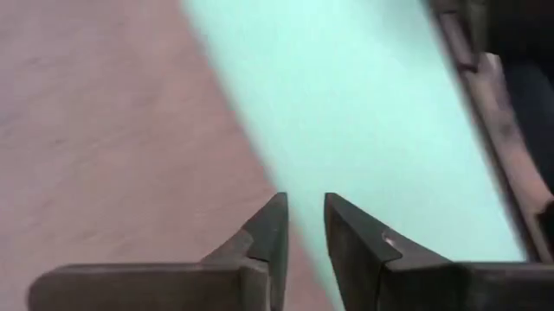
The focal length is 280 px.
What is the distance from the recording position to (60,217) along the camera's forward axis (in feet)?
0.61

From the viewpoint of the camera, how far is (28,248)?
0.592ft

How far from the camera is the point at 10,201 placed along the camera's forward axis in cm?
18.8

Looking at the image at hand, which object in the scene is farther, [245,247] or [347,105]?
[347,105]

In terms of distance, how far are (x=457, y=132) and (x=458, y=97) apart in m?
0.03

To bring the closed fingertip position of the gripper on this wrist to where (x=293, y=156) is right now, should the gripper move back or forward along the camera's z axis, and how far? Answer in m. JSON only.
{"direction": "forward", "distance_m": 0.084}

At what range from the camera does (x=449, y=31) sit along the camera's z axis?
0.21 metres

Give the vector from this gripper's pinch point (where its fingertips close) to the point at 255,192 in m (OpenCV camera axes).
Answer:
(-0.026, 0.004, 0.080)

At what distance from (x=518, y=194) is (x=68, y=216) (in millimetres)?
304

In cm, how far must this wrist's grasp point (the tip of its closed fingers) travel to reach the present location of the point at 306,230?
7.9

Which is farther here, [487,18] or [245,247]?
[487,18]

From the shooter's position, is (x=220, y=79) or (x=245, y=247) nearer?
(x=245, y=247)

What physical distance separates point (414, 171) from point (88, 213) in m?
0.22

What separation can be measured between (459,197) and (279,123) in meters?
0.13

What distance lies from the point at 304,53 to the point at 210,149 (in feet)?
0.33

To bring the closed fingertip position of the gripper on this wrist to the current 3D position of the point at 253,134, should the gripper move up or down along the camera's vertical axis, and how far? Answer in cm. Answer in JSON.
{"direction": "up", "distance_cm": 3.6}

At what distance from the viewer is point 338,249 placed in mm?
85

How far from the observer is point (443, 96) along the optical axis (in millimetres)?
202

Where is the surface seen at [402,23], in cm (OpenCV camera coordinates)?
(9.6, -10.6, 21.8)

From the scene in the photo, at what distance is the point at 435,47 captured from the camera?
21.1 centimetres

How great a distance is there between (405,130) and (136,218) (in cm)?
19.4

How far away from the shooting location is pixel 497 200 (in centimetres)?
18.8

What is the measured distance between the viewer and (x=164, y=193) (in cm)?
19.1

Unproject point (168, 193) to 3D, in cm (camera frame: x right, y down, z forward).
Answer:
(-7.6, 2.3, 19.1)

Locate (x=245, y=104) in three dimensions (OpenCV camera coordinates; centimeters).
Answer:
(-2.5, -4.0, 20.5)
